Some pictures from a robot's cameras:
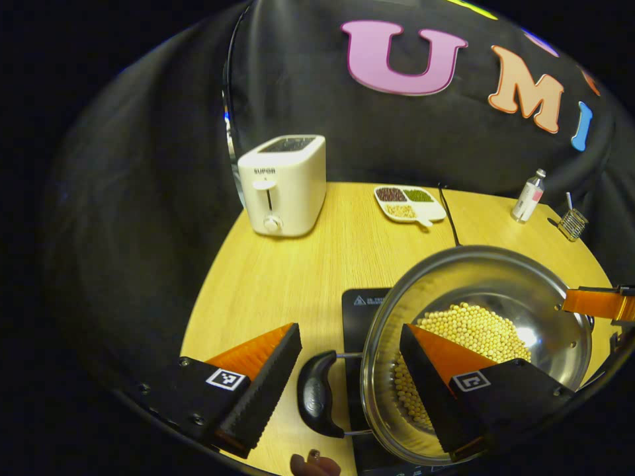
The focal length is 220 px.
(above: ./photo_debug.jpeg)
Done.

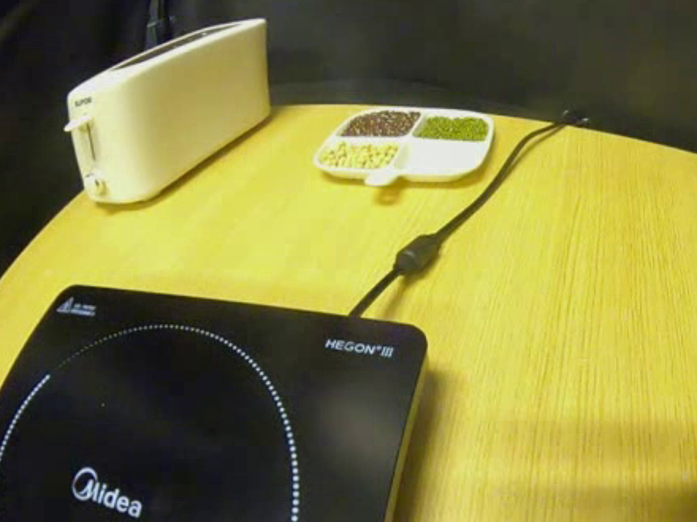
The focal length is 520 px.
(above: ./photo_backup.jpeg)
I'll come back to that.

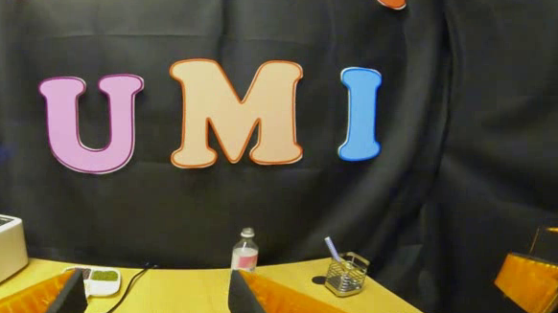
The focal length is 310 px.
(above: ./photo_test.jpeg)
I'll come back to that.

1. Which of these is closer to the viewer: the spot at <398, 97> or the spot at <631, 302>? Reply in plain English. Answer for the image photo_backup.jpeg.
Measured from the camera, the closer of the spot at <398, 97> and the spot at <631, 302> is the spot at <631, 302>.
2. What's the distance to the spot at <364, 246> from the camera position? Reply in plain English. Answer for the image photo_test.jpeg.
Seen from the camera, the spot at <364, 246> lies at a depth of 90.2 cm.
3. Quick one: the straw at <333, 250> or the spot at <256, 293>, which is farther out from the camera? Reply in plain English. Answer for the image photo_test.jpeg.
Looking at the spot at <256, 293> and the straw at <333, 250>, the one further back is the straw at <333, 250>.
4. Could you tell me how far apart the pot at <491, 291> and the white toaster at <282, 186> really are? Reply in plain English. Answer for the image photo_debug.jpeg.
The actual distance between the pot at <491, 291> and the white toaster at <282, 186> is close to 33.3 cm.
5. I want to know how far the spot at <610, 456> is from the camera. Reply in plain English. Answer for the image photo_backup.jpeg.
The depth of the spot at <610, 456> is 21.7 cm.
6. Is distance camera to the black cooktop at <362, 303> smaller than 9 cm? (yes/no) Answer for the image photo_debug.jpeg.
No.
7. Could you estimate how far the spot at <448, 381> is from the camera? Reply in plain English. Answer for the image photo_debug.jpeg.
The camera's distance to the spot at <448, 381> comes out to 6.0 cm.
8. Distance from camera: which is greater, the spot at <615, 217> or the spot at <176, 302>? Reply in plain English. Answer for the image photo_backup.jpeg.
Between the spot at <615, 217> and the spot at <176, 302>, the more distant from the lens is the spot at <615, 217>.
